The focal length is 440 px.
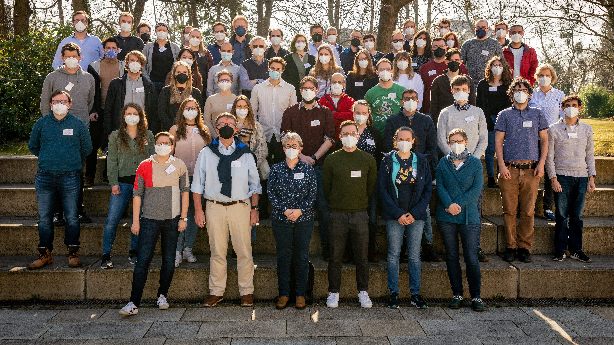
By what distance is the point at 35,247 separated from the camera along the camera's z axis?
5910 mm

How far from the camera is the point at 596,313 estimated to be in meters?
4.89

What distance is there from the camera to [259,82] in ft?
22.7

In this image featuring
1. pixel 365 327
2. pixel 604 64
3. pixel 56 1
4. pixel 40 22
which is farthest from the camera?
pixel 604 64

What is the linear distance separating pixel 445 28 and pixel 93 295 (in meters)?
7.31

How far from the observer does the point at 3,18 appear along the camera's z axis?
1260cm

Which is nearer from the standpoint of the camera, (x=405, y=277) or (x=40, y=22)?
(x=405, y=277)

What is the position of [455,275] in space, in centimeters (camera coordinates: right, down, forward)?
(169, 117, 501)

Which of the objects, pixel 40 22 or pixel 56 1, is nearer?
pixel 40 22

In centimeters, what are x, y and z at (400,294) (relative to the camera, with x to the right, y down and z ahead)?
(113, 147, 533)

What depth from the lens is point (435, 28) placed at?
2164 cm

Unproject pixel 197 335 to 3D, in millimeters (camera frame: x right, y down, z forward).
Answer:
(-1072, 1596, 4324)

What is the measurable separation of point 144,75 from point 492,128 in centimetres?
552

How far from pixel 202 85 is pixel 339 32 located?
17487 mm

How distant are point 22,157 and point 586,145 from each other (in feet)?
29.0

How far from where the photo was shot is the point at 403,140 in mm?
4957

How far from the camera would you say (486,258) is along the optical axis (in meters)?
5.61

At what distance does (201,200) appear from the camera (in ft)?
16.4

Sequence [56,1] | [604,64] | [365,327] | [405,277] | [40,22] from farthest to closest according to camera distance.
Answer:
[604,64] → [56,1] → [40,22] → [405,277] → [365,327]

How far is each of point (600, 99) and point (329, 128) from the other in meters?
28.4

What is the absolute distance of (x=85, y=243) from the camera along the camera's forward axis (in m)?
5.88

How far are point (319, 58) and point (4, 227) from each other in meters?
4.94
